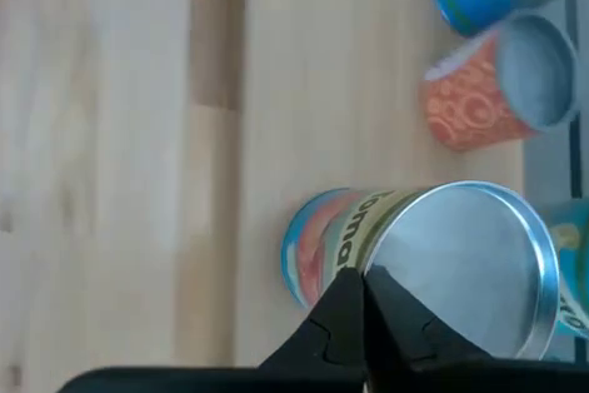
Question: If the blue-labelled can located at column 462, row 13 had to go to where the orange patterned can located at column 500, row 88 is, what would the move be in the camera's left/right, up/down and forward/back directions? Give it in cm.
Answer: right by 0.2 cm, down by 6.1 cm and back by 4.7 cm

Question: Is the 10 cm finger gap wide enough to fit the orange patterned can located at column 500, row 88? True or false?
Answer: true

